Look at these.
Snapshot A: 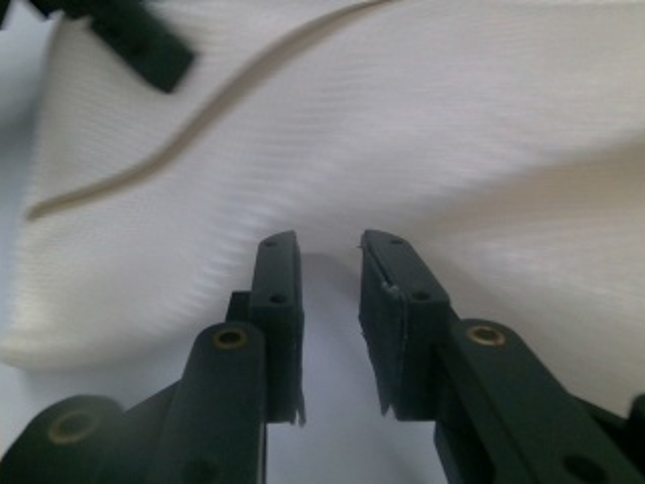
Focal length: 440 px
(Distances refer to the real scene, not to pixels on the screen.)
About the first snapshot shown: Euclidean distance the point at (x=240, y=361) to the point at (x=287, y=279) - 0.024 m
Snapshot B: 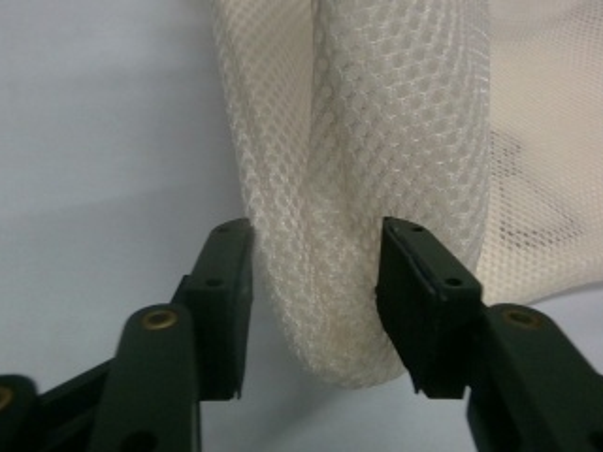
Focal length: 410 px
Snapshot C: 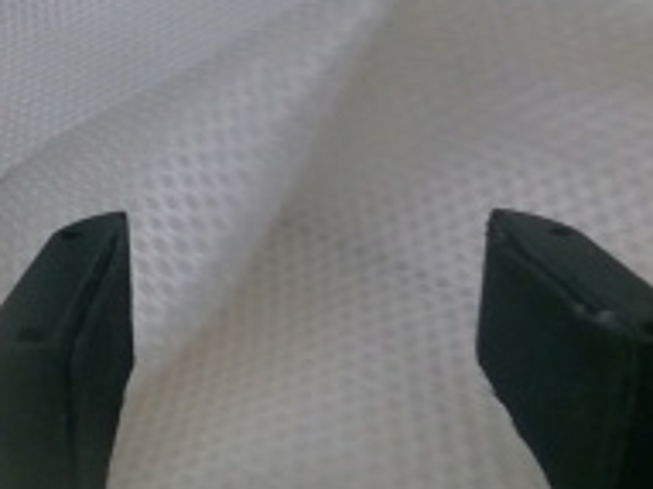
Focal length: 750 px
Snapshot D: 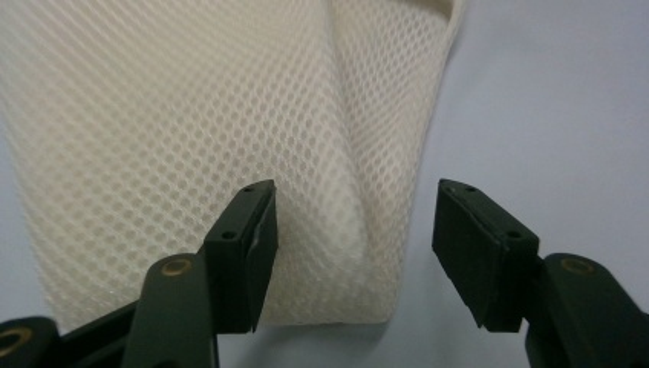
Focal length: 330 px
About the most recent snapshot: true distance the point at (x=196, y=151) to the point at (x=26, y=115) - 0.076 m
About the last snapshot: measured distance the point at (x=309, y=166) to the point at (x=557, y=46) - 0.153 m
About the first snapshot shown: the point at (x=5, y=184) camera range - 0.219 m
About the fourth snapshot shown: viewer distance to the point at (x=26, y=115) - 0.138 m
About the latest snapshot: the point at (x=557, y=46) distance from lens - 0.173 m
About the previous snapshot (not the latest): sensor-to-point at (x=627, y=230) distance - 0.164 m
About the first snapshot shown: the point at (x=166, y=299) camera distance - 0.143 m
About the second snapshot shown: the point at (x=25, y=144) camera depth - 0.164 m
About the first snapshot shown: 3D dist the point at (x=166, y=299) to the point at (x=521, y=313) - 0.107 m
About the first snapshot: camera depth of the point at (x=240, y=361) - 0.063 m
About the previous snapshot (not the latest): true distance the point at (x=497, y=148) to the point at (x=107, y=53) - 0.135 m
